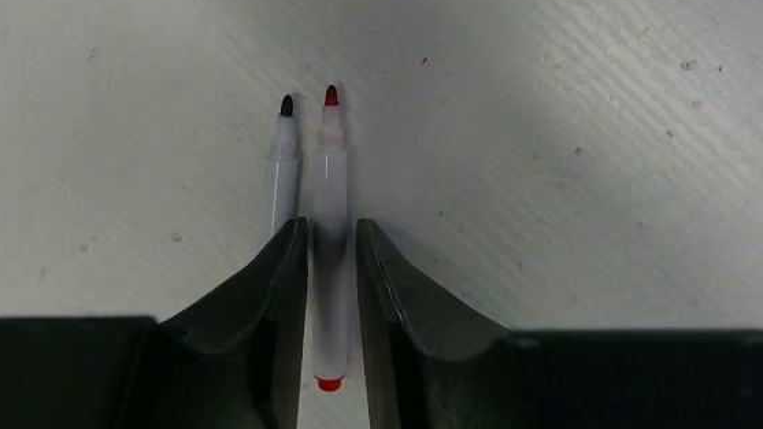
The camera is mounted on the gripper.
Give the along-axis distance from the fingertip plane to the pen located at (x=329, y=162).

0.010 meters from the fingertips.

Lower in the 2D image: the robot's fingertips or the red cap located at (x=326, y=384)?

The red cap located at (x=326, y=384) is lower in the 2D image.

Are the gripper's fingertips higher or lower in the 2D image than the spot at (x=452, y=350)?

In the 2D image, the gripper's fingertips appear higher than the spot at (x=452, y=350).

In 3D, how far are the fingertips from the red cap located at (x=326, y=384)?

0.058 meters.

